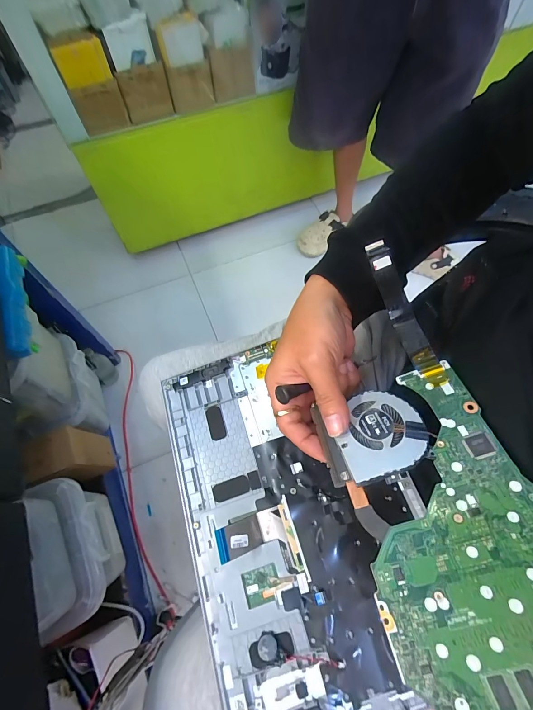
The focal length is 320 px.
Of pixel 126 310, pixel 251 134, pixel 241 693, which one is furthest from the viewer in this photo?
pixel 126 310

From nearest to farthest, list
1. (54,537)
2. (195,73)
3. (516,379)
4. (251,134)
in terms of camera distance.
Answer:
(516,379) → (54,537) → (195,73) → (251,134)

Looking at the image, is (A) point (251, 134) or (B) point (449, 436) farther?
(A) point (251, 134)

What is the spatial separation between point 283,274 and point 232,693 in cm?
117.6

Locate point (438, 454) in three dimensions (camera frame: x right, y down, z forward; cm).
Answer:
(12.4, 7.2, 23.3)

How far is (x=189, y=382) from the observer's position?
0.40 meters

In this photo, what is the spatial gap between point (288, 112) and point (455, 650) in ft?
3.80

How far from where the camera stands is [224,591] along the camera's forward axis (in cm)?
31.6

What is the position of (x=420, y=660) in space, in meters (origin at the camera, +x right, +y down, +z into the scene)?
(0.086, 0.170, 0.180)

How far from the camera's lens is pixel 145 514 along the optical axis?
2.926 ft

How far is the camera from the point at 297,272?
1.29 metres

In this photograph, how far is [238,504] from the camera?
34.6 centimetres

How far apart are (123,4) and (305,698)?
1113 millimetres

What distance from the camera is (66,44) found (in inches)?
26.61

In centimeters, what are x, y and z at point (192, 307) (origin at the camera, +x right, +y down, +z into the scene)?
(-29.1, -18.5, 126.3)

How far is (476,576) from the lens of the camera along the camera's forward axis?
7.49 inches

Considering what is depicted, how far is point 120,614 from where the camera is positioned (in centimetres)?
69.8

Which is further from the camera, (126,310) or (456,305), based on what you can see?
(126,310)

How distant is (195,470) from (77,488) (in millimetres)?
391

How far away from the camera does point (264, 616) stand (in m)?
0.30

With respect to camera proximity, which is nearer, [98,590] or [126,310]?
[98,590]

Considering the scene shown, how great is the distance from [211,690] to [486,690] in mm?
240

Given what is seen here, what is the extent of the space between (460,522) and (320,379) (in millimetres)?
129
